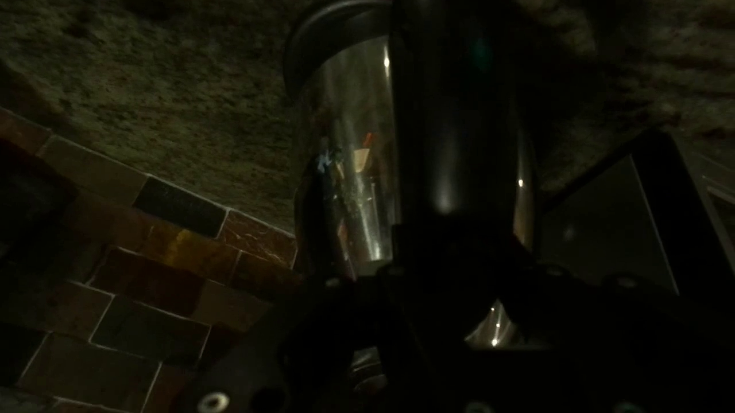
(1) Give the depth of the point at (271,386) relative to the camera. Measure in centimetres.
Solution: 8.4 centimetres
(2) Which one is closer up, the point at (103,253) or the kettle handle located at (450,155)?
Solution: the kettle handle located at (450,155)
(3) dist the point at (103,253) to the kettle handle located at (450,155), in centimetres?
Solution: 40.5 centimetres
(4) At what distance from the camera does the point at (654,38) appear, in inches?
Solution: 11.6 inches
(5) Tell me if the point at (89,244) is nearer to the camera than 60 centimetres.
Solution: yes
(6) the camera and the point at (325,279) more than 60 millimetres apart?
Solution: yes
